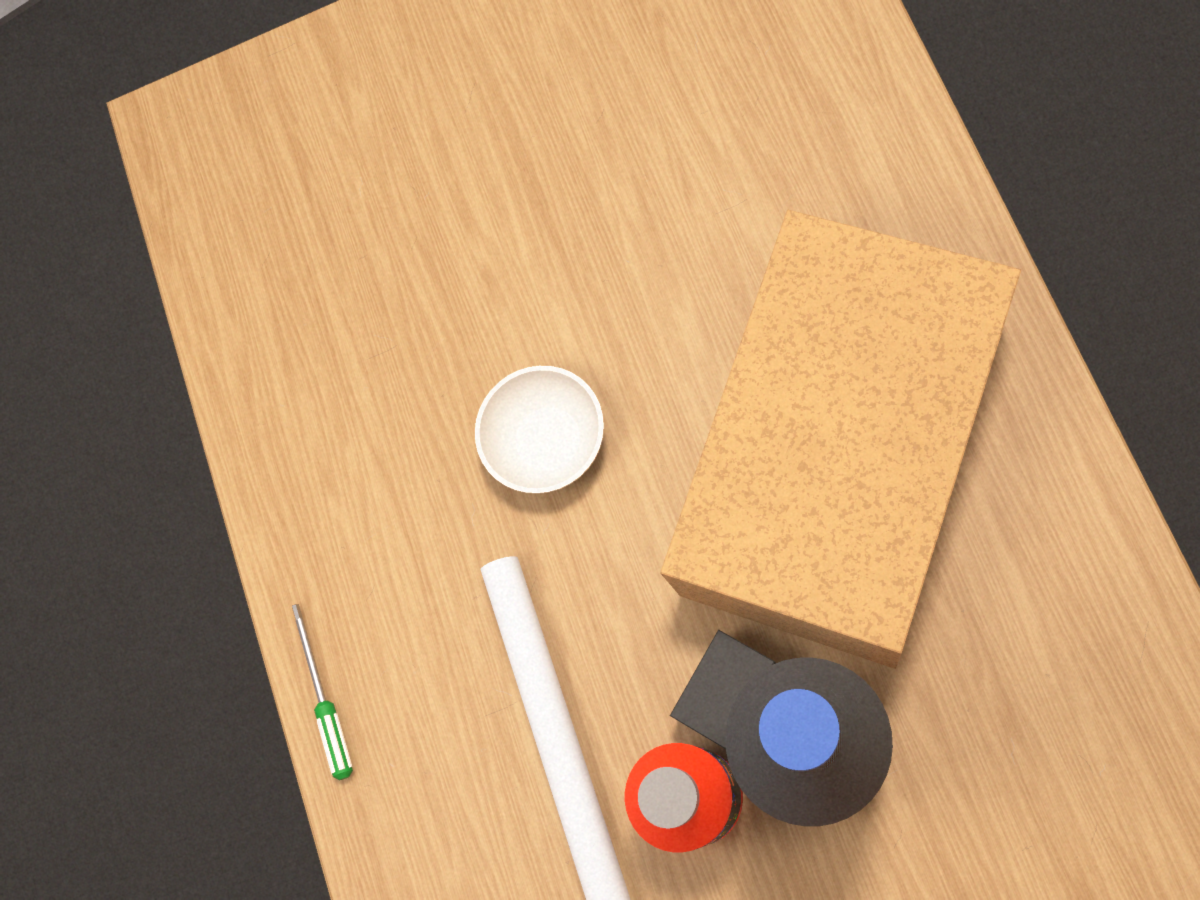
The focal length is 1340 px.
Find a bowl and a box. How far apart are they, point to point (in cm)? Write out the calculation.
Bowl: at (539, 429), depth ≈ 86.8 cm
Box: at (840, 435), depth ≈ 74.1 cm
Gap in the image plane ≈ 17.2 cm
Depth gap = 86.8 - 74.1 = 12.7 cm
Straight-line distance = √(gap in the image plane² + depth gap²) = √(17.2² + 12.7²) = 21.4 cm
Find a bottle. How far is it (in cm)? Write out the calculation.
Position in the image: (682, 797)
Edges: (656, 747), (706, 845)
Apparent span = √((706 - 656)² + (845 - 747)²) = 110 px
Actual span ≈ 5.6 cm
Depth = focal length · actual span / apparent span = 1340 · 5.6 / 110 = 68.2 cm
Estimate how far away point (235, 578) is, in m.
1.830
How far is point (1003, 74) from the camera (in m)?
1.810
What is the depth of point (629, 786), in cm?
71.4
